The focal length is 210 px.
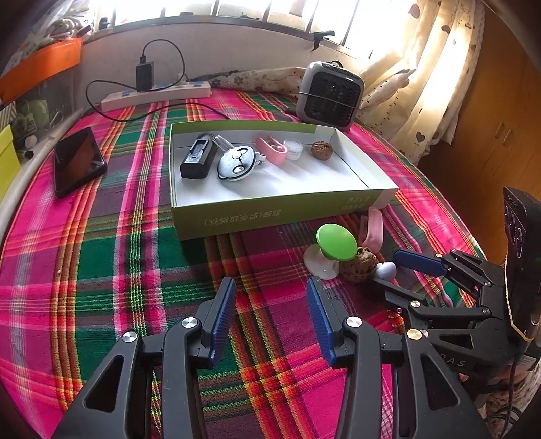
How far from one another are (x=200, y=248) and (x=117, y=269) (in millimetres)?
69

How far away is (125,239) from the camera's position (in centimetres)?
13.9

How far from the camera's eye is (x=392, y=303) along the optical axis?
0.415 ft

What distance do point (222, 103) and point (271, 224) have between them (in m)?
0.34

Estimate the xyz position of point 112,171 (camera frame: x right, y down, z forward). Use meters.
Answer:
(-0.182, -0.067, 0.183)

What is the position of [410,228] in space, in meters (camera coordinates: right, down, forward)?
(0.185, -0.002, 0.231)

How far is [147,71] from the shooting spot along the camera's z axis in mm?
285

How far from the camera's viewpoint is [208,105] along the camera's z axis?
13.36 inches

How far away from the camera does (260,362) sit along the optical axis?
0.11m

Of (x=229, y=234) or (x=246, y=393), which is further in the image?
(x=229, y=234)

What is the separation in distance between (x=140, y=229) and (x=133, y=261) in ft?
0.10

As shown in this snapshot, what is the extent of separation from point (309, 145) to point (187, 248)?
0.24 m

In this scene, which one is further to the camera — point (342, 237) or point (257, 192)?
point (257, 192)

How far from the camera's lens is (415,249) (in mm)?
206

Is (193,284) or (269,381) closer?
(269,381)

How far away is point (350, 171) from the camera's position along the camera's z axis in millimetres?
276

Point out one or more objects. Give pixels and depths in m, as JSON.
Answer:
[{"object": "shallow box", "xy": [270, 216], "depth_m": 0.165}]

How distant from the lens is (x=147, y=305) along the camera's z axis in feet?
0.37
